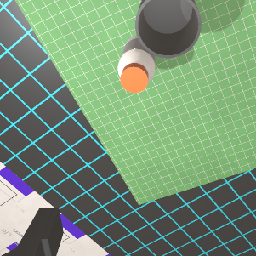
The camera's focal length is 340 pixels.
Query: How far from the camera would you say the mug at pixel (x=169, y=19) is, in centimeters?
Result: approximately 42.8 cm
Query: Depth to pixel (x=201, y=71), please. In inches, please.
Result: approximately 18.2 in
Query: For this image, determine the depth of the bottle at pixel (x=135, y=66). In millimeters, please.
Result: approximately 362 mm
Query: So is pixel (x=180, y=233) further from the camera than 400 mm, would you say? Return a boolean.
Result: true
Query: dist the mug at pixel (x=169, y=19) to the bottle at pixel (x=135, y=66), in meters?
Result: approximately 0.108 m
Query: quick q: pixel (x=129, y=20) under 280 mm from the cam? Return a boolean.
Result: false
